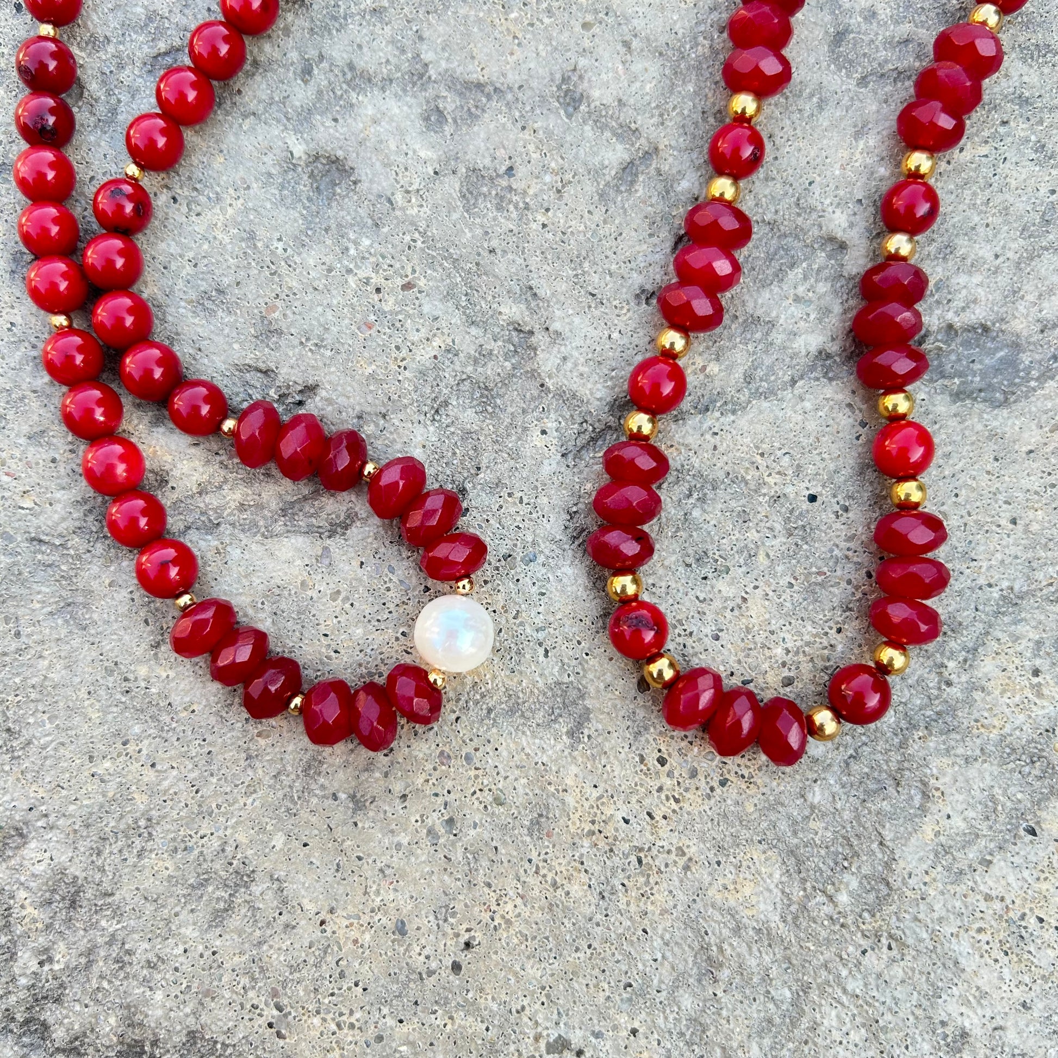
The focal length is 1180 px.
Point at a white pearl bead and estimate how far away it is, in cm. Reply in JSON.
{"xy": [454, 634], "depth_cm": 15.3}
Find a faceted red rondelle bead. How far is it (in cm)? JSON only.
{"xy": [734, 722], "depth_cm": 15.4}
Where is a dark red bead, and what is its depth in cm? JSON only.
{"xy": [910, 532], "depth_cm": 15.7}
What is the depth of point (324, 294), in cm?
16.5
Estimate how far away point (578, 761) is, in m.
0.157
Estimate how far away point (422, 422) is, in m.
0.165
